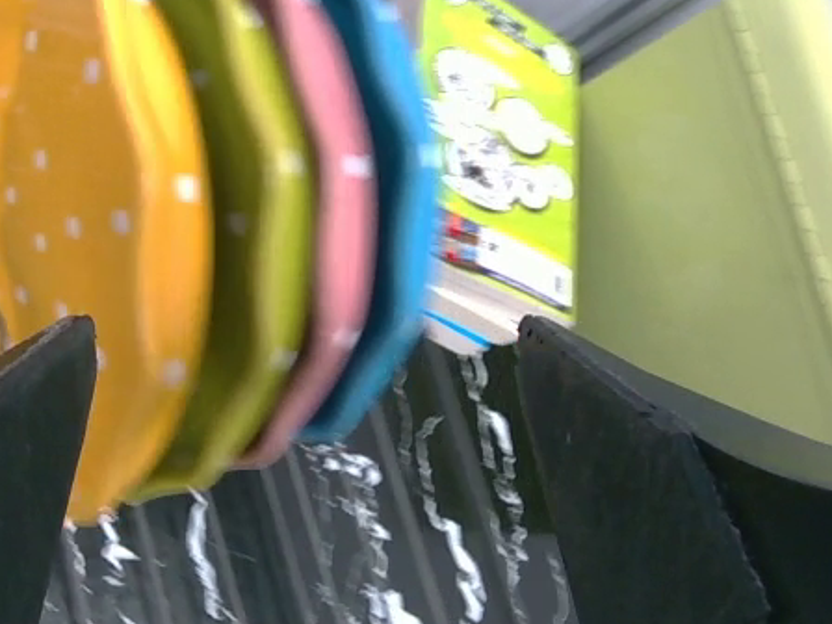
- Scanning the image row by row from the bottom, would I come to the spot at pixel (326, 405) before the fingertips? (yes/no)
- Yes.
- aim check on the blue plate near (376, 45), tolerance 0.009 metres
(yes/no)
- No.
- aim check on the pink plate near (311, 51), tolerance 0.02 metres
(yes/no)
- Yes.
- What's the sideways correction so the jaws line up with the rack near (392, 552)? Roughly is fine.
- Right 0.04 metres.
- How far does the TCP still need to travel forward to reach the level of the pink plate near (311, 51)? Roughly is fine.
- 0.09 metres.
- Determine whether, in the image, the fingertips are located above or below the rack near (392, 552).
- Above.
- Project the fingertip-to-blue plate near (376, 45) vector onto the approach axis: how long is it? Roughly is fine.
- 0.10 metres.
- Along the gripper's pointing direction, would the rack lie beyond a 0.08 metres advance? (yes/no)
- No.
